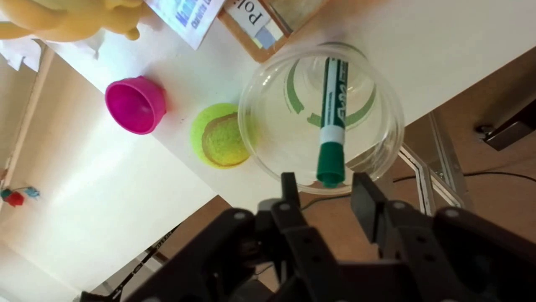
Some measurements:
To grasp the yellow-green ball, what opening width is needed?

4.5 centimetres

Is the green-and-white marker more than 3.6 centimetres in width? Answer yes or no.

no

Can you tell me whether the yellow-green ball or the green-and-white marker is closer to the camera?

the green-and-white marker

